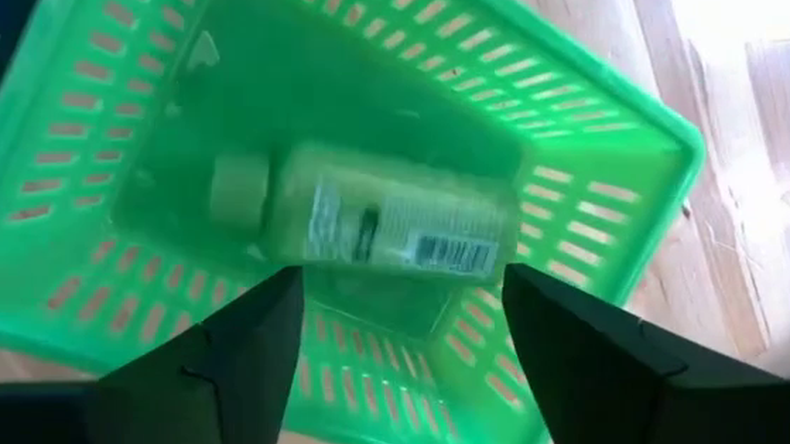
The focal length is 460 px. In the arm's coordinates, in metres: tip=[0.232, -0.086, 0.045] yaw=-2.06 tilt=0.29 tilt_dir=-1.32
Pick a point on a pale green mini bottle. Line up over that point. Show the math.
Pale green mini bottle: at (373, 217)
Going straight down, the gripper lands at: (386, 252)
Gap right in the picture: about -0.003 m
Gap up in the picture: about 0.011 m
Picture right, in the arm's axes = (cos(yaw), sin(yaw)) = (cos(-2.06), sin(-2.06)) = (-0.470, -0.883)
Picture up, in the arm's axes = (-sin(yaw), cos(yaw)) = (0.883, -0.470)
Move = gap right * picture right + gap up * picture up = -0.003 * (-0.470, -0.883) + 0.011 * (0.883, -0.470) = (0.011, -0.003) m
Goal = tip + move = (0.232, -0.086) + (0.011, -0.003) = (0.243, -0.089) m
Length of the move = sqrt(0.011^2 + (-0.003)^2) = 0.011 m
Lined up before moving (within 0.02 m)? 0.011 < 0.02, so yes
